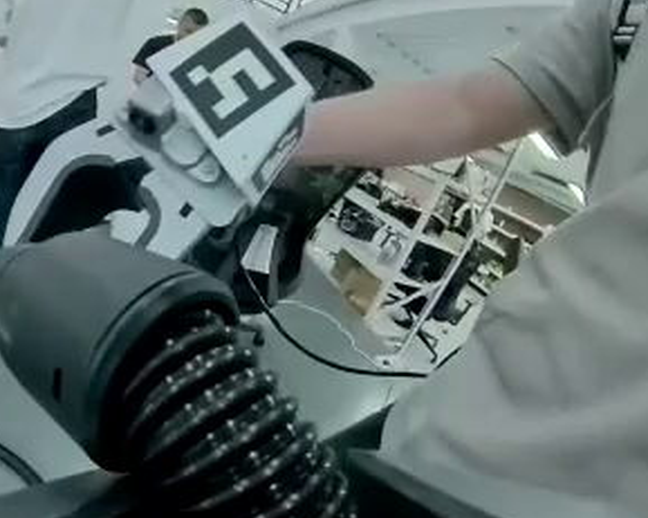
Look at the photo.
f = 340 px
**what depth is the point at (209, 1) at
I need it in m.**
4.35

**Does the point at (243, 155) appear deeper in the image than the point at (321, 308)?**
no

**Estimate the camera's range to the point at (406, 252). I need it in m.**
2.41

**0.51 meters: is the point at (267, 202) farther than that from the camera?**
yes

**how much behind the point at (252, 236) is the point at (478, 19)
I need it in m.**
1.27

**I'd like to know the distance between the point at (252, 236) and the point at (267, 202). I need it in m.**
0.12

**How far does the point at (209, 1) sit from the point at (243, 155) in m?**
5.95

